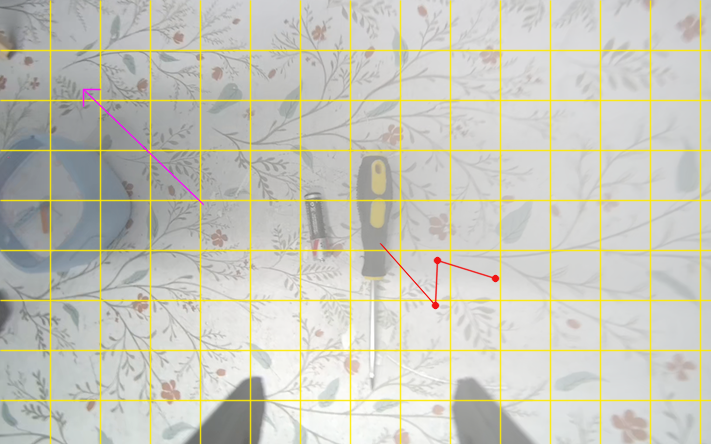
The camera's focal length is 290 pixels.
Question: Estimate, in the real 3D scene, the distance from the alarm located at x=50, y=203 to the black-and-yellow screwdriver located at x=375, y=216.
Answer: 314 mm

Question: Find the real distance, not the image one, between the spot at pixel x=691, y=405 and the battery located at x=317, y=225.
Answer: Roughly 260 mm.

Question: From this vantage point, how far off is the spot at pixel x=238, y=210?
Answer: It's about 246 mm away.

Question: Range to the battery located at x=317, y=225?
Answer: It's roughly 218 mm from the lens.

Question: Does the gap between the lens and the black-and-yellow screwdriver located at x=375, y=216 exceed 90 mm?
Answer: Yes.

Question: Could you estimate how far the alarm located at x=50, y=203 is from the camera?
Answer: It's roughly 283 mm from the lens.

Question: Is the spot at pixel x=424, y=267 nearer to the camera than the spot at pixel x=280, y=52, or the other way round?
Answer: The spot at pixel x=424, y=267 is the nearer one.

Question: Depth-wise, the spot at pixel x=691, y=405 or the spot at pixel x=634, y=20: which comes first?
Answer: The spot at pixel x=691, y=405 is closer.

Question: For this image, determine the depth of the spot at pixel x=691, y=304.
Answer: It's 178 mm away.

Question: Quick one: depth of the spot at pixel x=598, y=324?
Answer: Close to 187 mm.

